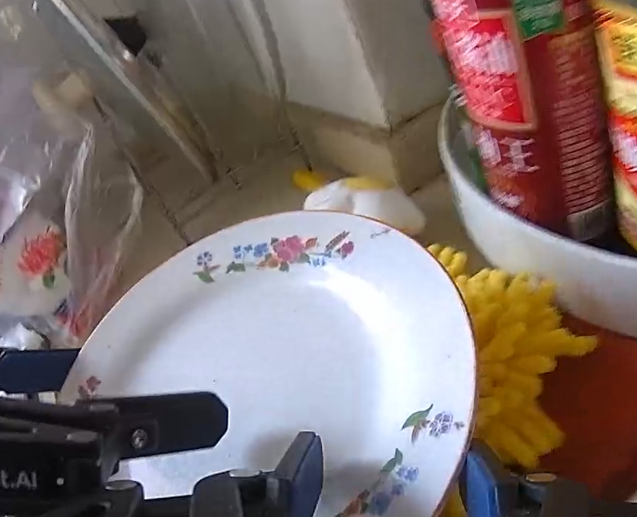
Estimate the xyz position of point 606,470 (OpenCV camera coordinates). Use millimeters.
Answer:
(103, 75, 175)

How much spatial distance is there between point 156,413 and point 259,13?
26.2cm

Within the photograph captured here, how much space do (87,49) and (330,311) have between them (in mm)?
272

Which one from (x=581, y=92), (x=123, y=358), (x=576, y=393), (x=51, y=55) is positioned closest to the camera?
(x=581, y=92)

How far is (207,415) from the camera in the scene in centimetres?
16.4

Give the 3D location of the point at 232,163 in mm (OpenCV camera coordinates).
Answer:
(-66, -73, 429)

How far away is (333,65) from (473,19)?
20.7 centimetres

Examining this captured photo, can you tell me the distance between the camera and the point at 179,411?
15.6 cm

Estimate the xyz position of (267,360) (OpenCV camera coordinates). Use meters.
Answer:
(-0.017, 0.033, 0.186)

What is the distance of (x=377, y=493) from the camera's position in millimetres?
131

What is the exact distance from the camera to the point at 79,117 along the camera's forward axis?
38.5 centimetres

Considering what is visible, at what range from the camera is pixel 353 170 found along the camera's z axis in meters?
0.407

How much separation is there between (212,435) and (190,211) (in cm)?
29.5

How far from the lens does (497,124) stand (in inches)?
8.02

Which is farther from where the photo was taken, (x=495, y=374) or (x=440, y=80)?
(x=440, y=80)

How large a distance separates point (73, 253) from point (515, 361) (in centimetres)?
32.0

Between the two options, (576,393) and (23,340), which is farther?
(23,340)

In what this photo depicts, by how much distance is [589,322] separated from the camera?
219mm

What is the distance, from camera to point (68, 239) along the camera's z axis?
38.4 cm

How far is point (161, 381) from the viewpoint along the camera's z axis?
211 millimetres

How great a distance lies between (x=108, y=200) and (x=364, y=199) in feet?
0.679

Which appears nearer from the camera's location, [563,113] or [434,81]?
[563,113]

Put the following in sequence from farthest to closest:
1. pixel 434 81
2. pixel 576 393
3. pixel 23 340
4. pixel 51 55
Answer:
pixel 51 55, pixel 434 81, pixel 23 340, pixel 576 393
